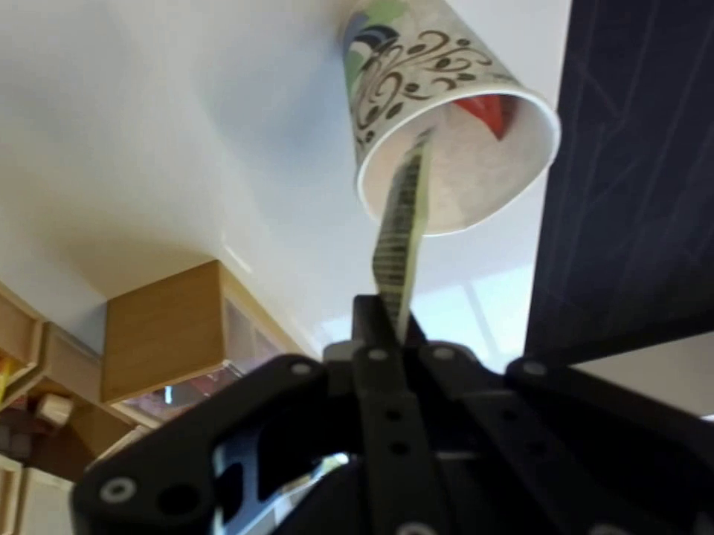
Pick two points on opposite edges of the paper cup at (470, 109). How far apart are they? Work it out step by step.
Physical size ≈ 7.8 cm
Opposite edges: (352, 122), (546, 102)
Size in pixels = √((546 - 352)² + (122 - 102)²) = 195 px
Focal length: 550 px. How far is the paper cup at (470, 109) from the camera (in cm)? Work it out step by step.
Distance from the camera = focal length × physical size / size in pixels = 550 × 7.8 / 195 = 22.0 cm
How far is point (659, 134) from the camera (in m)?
1.586
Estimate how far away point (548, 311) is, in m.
2.402
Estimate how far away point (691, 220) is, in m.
1.949
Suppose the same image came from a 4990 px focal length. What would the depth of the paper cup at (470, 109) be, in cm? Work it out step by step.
Distance from the camera = focal length × physical size / size in pixels = 4990 × 7.8 / 195 = 199.6 cm
